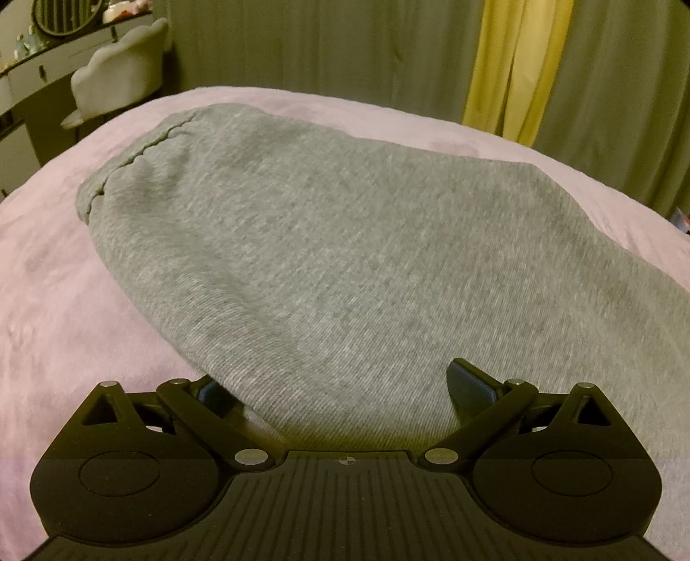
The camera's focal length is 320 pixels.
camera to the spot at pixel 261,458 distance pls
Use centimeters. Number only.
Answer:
6.2
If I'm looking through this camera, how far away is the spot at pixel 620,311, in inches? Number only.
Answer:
7.3
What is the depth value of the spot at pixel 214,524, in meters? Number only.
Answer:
0.041
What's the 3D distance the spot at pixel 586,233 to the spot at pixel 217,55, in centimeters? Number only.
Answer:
140.2
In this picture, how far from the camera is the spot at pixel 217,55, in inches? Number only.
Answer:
38.5
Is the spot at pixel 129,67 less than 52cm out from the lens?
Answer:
No.
